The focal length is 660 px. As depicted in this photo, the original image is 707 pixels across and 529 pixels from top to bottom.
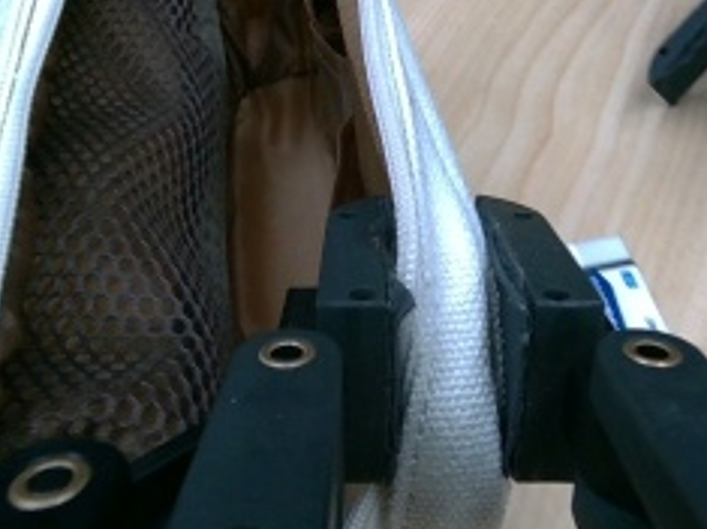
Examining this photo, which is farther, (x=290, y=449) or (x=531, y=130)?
(x=531, y=130)

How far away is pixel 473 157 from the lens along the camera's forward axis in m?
0.236

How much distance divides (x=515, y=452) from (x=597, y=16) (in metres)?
0.251

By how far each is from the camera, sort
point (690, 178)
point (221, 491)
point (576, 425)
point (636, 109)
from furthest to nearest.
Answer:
point (636, 109), point (690, 178), point (576, 425), point (221, 491)

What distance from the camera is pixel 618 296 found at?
17.7 cm

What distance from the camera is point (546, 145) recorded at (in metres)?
0.234

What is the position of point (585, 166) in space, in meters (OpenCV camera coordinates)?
(0.081, -0.034, 0.226)

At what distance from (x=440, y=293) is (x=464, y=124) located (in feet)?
0.557

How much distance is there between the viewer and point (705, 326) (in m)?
0.181

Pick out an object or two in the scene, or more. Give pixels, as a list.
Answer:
- pencil pouch (124,256)

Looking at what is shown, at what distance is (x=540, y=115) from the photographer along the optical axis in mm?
245

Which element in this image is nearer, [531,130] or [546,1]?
[531,130]

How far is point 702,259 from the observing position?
195 mm

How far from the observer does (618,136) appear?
0.233m

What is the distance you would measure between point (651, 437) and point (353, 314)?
0.115ft

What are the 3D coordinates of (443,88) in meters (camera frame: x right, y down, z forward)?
(0.037, -0.071, 0.262)

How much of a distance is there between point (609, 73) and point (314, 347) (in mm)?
226

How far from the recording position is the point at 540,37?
0.276 metres
